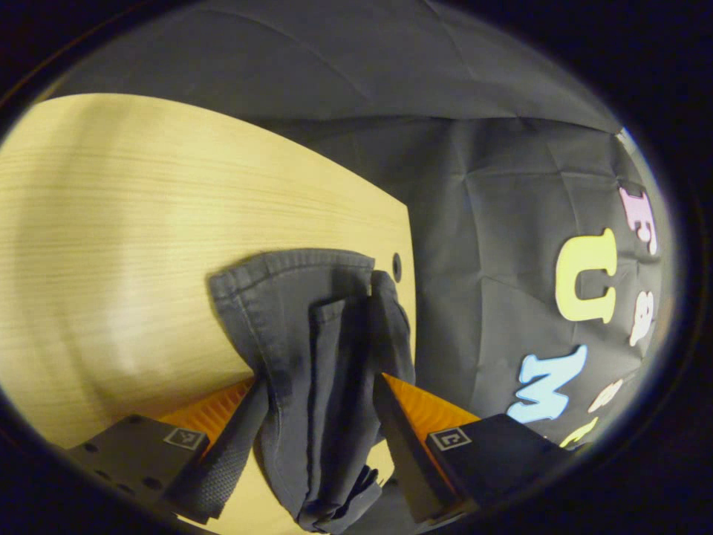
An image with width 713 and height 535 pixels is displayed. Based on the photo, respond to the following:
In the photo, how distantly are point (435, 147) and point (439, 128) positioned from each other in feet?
0.465

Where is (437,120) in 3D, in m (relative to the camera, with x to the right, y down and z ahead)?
(0.434, -0.805, 0.907)

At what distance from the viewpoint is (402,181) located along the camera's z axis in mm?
962

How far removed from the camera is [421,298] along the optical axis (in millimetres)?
894

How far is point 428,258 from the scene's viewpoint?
35.27 inches

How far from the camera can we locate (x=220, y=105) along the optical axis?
0.581 m

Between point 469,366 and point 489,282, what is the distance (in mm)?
377

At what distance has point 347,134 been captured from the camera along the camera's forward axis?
1.082m

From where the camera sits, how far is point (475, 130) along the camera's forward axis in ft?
2.724

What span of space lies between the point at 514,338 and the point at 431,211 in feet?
2.163

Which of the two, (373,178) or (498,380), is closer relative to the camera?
(498,380)

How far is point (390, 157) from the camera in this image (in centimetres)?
99.8

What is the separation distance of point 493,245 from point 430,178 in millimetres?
401

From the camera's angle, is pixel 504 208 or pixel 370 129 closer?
pixel 504 208

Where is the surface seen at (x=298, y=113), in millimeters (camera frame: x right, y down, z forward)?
(-209, -746, 790)

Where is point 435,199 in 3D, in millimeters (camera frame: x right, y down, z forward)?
(330, -310, 900)

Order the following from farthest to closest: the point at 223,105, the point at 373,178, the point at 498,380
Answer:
the point at 373,178
the point at 498,380
the point at 223,105

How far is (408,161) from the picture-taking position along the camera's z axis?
3.147ft

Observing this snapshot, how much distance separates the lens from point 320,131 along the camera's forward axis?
1.000m

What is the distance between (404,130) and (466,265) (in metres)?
0.770

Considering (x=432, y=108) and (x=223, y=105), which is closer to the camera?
(x=223, y=105)

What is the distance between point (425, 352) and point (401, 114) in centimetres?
117.2

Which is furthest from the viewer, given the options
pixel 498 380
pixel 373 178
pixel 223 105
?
pixel 373 178
